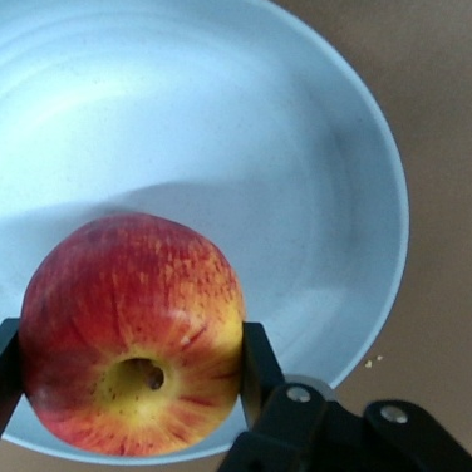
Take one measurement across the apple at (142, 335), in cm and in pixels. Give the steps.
Physical span: about 6.4 cm
Endpoints: (19, 328), (241, 341)
Span in the image = sqrt((241 - 19)^2 + (341 - 328)^2) = 222 px
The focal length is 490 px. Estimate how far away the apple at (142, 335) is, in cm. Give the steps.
Distance from the camera = focal length * physical span / span in the image = 490 * 6.4 / 222 = 14.1 cm
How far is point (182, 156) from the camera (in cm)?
18.1
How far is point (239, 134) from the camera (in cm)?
17.6
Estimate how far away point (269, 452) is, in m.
0.09
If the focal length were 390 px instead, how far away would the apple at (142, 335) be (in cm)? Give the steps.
Distance from the camera = focal length * physical span / span in the image = 390 * 6.4 / 222 = 11.2 cm
